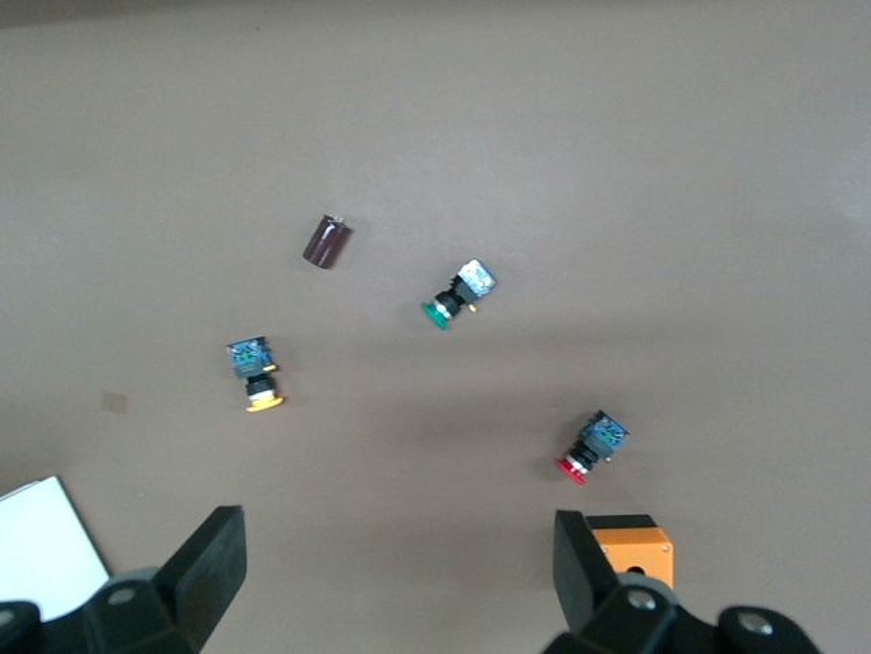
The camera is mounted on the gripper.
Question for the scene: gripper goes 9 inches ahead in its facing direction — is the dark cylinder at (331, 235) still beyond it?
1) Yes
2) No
1

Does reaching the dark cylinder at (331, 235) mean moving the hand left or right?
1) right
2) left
2

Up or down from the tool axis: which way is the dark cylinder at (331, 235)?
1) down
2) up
2

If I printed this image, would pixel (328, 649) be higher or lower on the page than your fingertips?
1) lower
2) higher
1

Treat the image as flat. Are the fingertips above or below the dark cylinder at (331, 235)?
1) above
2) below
2

